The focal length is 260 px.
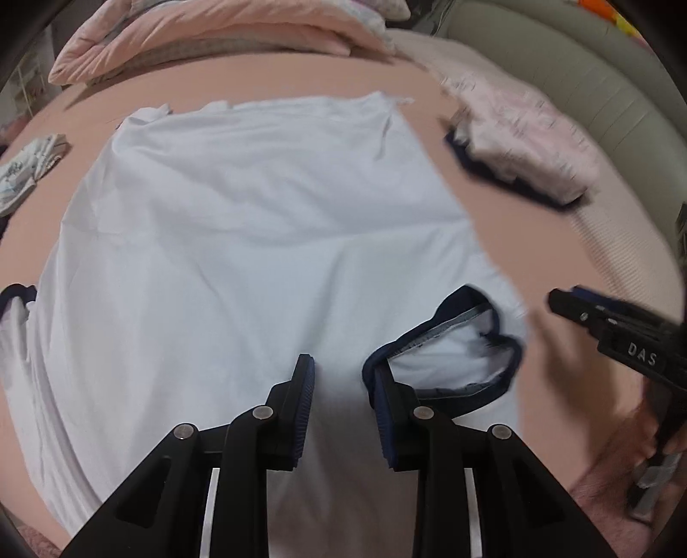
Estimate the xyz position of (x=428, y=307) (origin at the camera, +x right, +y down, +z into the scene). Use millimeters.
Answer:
(53, 9, 153)

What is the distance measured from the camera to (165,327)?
12.6 centimetres

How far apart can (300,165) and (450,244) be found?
13.8cm

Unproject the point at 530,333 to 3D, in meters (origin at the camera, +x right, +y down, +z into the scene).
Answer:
(0.160, 0.034, 0.178)

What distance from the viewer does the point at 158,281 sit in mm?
136

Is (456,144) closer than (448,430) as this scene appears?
No

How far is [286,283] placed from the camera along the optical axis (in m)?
0.15

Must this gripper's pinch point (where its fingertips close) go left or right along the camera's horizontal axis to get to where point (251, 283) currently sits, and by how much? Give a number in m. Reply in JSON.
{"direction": "left", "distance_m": 0.050}

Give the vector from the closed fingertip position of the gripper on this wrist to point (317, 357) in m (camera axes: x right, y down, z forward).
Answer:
(-0.011, -0.002, 0.002)

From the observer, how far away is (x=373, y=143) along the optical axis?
0.776 ft

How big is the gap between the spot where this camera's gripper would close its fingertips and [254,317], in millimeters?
51

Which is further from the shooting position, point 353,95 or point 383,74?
point 383,74

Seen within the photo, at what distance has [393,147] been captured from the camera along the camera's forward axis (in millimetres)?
241

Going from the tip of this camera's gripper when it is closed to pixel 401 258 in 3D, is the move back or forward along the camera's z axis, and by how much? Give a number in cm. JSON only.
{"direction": "forward", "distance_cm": 3.3}

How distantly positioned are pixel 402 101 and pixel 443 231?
11.54 inches

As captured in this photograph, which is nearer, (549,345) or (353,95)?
(549,345)

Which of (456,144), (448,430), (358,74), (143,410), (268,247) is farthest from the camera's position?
(358,74)

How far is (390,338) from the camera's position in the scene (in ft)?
0.46

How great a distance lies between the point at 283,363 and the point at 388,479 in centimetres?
8.3

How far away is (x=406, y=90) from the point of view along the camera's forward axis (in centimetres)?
35.7

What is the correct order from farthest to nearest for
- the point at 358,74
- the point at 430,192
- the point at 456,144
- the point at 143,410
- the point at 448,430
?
1. the point at 358,74
2. the point at 456,144
3. the point at 430,192
4. the point at 143,410
5. the point at 448,430

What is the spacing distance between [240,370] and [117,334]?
3.35 inches

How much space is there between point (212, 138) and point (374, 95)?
0.22m

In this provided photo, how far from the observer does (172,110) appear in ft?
0.80

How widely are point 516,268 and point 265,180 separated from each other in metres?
0.23

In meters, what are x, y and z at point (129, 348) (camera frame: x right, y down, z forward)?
(-0.122, 0.032, 0.115)

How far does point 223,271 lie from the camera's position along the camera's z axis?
0.480ft
